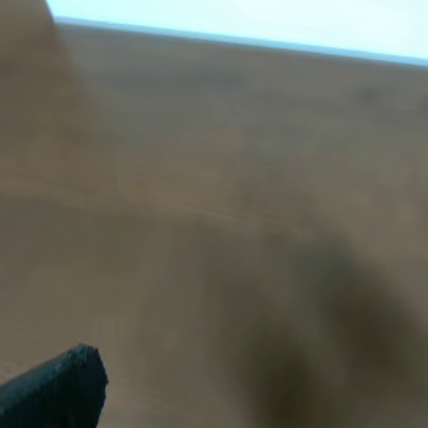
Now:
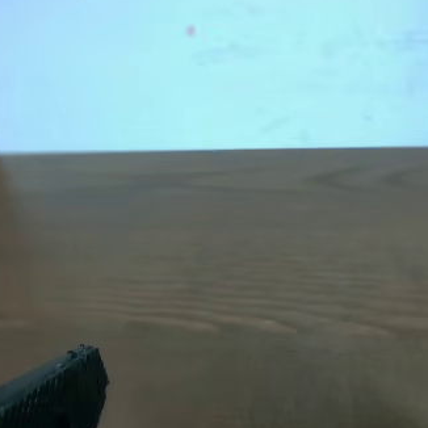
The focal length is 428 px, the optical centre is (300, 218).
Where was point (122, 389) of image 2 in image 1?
[192, 272]
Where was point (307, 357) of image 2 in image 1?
[330, 267]
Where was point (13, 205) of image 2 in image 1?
[81, 86]
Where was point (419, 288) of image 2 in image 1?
out of view
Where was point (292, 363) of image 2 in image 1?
[318, 269]
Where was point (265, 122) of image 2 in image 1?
[316, 23]
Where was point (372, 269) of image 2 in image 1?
[392, 197]
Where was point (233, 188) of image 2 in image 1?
[279, 93]
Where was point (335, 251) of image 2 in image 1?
[364, 175]
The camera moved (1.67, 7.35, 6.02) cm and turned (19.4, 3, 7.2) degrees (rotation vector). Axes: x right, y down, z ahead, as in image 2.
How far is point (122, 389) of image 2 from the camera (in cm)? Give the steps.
In image 1: (192, 272)
Lens distortion: small
With the camera's turn undone = (192, 272) rotated by (-19.4, -3, -7.2) degrees = (172, 451)
Parallax in y = 451 - 389 = 62 px
Pixels from centre = 451 - 218 = 233 px
Depth = (focal length × move down - pixels from centre × move ahead) / parallax = (428 × 7.35 - 233 × 6.02) / 62 = (3145.8 - 1402.66) / 62 = 1743.14 / 62 = 28.1 cm
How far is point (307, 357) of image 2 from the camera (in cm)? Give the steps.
In image 1: (330, 267)
Lens distortion: small
With the camera's turn undone = (330, 267) rotated by (-19.4, -3, -7.2) degrees = (326, 422)
Parallax in y = 422 - 357 = 65 px
Pixels from centre = 422 - 218 = 204 px
Depth = (focal length × move down - pixels from centre × move ahead) / parallax = (428 × 7.35 - 204 × 6.02) / 65 = (3145.8 - 1228.08) / 65 = 1917.72 / 65 = 29.5 cm
